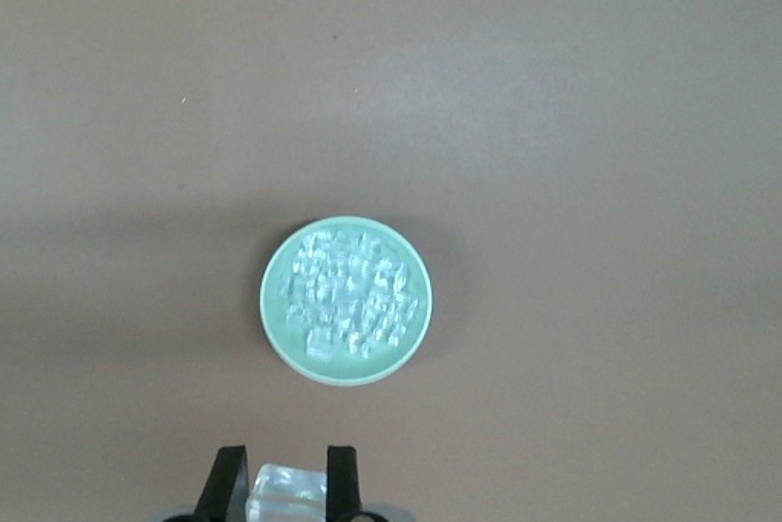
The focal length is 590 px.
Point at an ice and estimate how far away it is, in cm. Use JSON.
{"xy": [285, 504], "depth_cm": 16.3}
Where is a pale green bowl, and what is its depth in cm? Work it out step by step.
Pixel: (346, 368)
Endpoints: (260, 300), (430, 300)
Apparent span = 430 - 260 = 170 px
Physical span ~ 13.5 cm
Distance from the camera = focal length * physical span / apparent span = 590 * 13.5 / 170 = 46.9 cm
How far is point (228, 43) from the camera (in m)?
0.481
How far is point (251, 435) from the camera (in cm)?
54.5
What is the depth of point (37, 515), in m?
0.567
